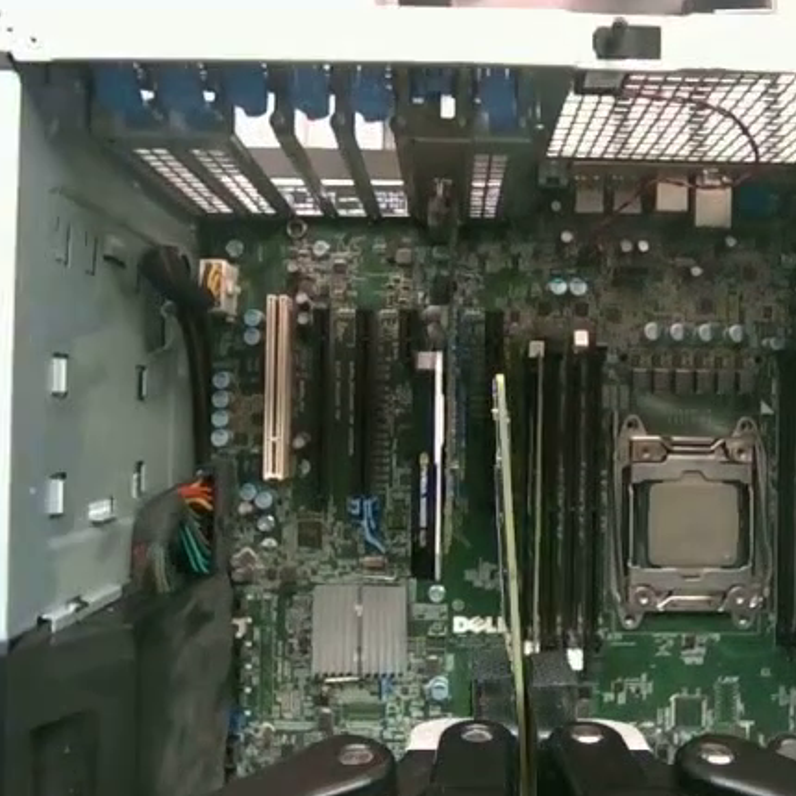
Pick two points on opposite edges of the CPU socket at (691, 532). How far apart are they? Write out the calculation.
True size ~ 8.3 cm
Edges: (691, 437), (691, 611)
Apparent size = 611 - 437 = 174 px
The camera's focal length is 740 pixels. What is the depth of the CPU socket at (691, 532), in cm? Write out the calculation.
Depth = focal length * true size / apparent size = 740 * 8.3 / 174 = 35.3 cm
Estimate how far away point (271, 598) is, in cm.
35.0
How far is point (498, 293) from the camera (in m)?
0.356
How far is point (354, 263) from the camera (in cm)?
35.5
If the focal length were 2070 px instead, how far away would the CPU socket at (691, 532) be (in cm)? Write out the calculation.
Depth = focal length * true size / apparent size = 2070 * 8.3 / 174 = 98.7 cm
